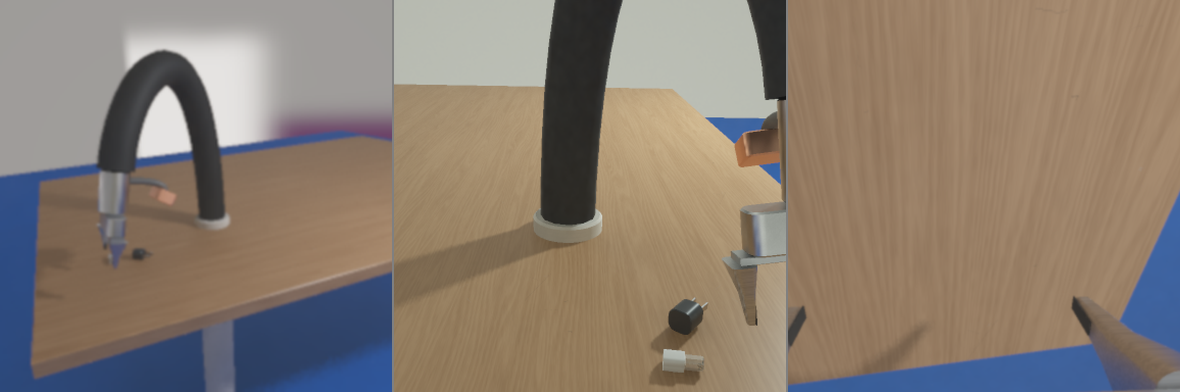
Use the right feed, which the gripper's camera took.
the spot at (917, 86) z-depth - 14.4 centimeters
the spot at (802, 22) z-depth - 12.0 centimeters
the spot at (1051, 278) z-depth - 23.5 centimeters
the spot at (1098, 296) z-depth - 25.8 centimeters
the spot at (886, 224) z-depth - 17.8 centimeters
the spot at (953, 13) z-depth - 13.3 centimeters
